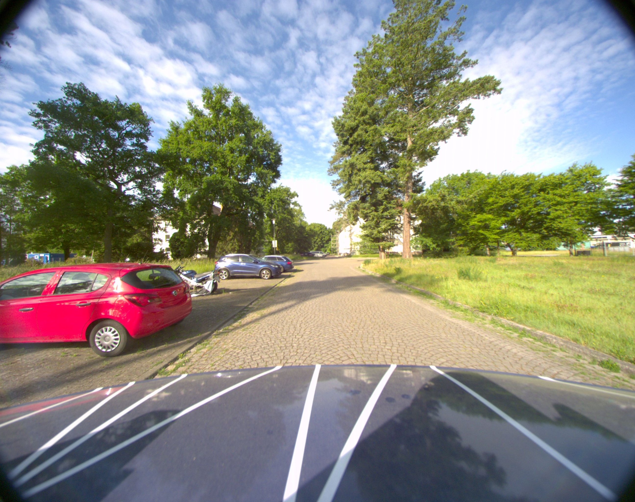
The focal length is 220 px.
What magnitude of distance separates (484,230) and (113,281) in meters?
37.9

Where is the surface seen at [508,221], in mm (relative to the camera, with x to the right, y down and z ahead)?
(25908, -4349, 30420)

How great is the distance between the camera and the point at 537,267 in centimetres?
1403

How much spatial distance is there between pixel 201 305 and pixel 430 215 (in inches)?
908

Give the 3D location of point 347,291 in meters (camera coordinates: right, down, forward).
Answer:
(1.19, 1.56, 9.28)

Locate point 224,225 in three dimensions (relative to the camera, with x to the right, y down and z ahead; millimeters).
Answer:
(-12689, -3706, 30099)

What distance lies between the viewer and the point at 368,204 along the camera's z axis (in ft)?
86.8

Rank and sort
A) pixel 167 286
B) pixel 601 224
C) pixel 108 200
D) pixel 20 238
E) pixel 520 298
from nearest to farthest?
1. pixel 167 286
2. pixel 520 298
3. pixel 108 200
4. pixel 601 224
5. pixel 20 238

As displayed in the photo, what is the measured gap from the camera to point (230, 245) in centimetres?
5051

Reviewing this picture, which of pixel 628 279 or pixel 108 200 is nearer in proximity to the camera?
pixel 628 279

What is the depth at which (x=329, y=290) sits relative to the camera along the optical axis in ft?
31.1

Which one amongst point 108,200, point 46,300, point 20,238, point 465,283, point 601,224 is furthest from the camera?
point 20,238

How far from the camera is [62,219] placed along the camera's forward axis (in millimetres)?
20269

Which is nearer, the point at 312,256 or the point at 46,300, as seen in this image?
the point at 46,300

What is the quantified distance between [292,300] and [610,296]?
9.41m

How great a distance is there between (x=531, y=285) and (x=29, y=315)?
13.8m

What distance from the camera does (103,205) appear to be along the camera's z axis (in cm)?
1946

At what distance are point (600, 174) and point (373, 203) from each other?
72.4 ft

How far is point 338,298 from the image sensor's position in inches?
311

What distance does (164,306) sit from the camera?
13.6 ft

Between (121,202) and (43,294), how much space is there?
98.5ft

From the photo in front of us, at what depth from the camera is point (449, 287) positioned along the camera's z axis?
8444 millimetres

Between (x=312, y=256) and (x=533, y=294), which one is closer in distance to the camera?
(x=533, y=294)
